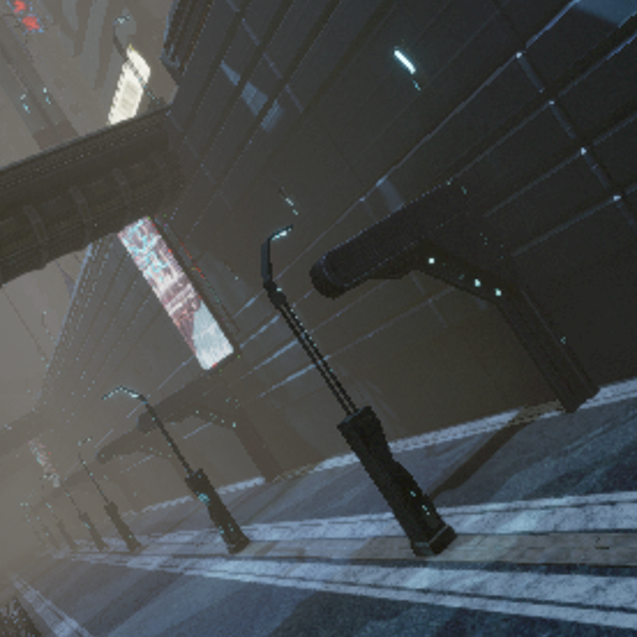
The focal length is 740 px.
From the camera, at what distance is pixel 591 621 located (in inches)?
297

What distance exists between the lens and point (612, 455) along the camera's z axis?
10.8 metres

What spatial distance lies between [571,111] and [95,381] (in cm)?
4251

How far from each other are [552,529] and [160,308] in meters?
24.1

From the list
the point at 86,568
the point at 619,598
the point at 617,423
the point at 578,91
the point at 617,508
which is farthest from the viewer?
the point at 86,568

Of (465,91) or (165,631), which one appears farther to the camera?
(165,631)

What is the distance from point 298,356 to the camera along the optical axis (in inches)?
930

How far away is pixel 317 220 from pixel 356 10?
639 cm

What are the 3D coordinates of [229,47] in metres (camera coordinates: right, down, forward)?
(-2.14, -6.72, 17.80)

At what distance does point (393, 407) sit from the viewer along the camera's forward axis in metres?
21.0

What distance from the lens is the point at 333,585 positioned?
1374 centimetres

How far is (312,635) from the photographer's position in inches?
479

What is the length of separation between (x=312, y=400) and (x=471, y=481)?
11.5 m

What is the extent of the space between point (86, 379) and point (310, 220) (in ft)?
116

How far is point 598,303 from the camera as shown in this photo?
1312 centimetres

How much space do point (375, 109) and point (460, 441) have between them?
7.72m

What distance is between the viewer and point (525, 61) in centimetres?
1146

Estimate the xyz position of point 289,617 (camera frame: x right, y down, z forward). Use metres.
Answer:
(-0.44, 5.18, 13.69)

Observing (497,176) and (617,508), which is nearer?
(617,508)

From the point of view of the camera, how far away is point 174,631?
1807 centimetres

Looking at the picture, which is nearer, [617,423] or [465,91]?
[617,423]

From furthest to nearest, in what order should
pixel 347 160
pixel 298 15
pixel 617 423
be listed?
pixel 347 160 > pixel 298 15 > pixel 617 423

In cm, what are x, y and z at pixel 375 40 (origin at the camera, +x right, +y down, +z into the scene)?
(115, -554, 1409)
